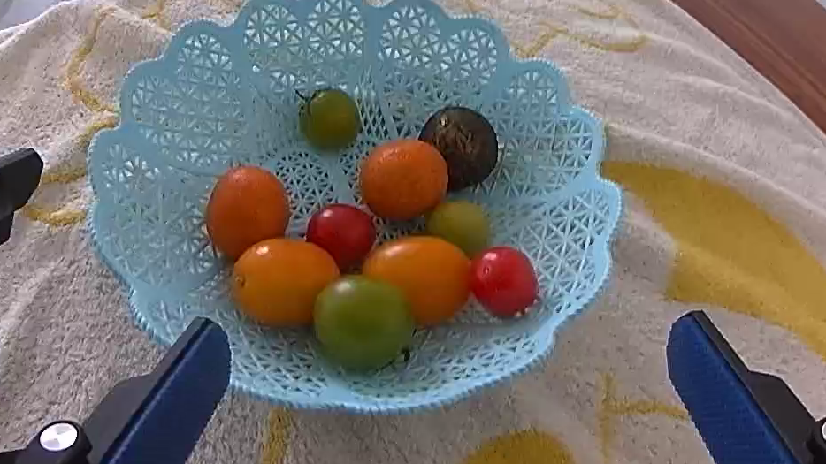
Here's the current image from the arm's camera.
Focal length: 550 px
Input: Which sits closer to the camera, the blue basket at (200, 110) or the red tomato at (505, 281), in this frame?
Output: The red tomato
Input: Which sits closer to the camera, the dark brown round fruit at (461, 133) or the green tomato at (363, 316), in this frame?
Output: The green tomato
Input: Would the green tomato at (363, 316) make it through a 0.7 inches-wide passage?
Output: No
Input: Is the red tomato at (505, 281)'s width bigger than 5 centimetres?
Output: No
